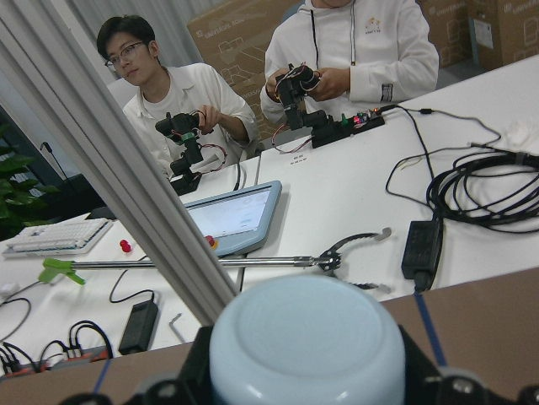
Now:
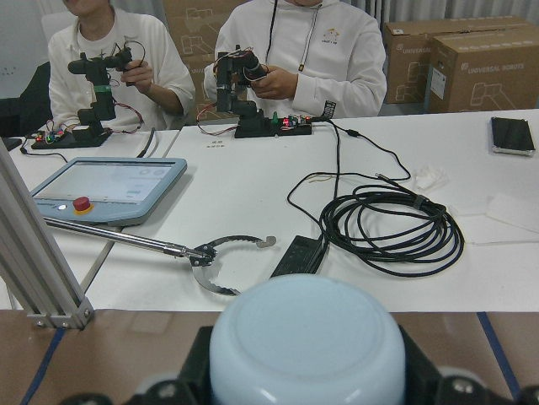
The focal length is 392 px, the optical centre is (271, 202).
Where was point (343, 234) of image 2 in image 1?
[454, 208]
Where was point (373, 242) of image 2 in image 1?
[488, 208]
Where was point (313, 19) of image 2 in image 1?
[352, 16]
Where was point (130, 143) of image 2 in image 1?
[221, 179]
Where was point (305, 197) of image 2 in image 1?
[403, 184]
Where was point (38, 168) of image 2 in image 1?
hidden
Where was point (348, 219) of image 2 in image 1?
[455, 193]
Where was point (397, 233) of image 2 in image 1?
[509, 194]
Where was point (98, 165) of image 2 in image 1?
[205, 206]
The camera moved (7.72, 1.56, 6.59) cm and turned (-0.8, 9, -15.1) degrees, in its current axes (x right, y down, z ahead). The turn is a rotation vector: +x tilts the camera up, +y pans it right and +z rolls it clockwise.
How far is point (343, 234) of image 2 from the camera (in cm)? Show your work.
Same point in image 1: (454, 208)
Lens distortion: small
Without the rotation = (454, 208) rotated by (0.8, -9, 15.1) degrees = (378, 239)
Parallax in x = 378 - 343 = 35 px
Pixels from centre = 378 - 271 = 107 px
Depth = (focal length * move right - pixels from centre * move ahead) / parallax = (392 * 7.72 - 107 * 6.59) / 35 = (3026.24 - 705.13) / 35 = 2321.11 / 35 = 66.3 cm
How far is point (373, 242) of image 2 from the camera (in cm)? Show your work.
Same point in image 1: (488, 208)
Lens distortion: small
Without the rotation = (488, 208) rotated by (0.8, -9, 15.1) degrees = (406, 247)
Parallax in x = 406 - 373 = 33 px
Pixels from centre = 406 - 271 = 135 px
Depth = (focal length * move right - pixels from centre * move ahead) / parallax = (392 * 7.72 - 135 * 6.59) / 33 = (3026.24 - 889.65) / 33 = 2136.59 / 33 = 64.7 cm
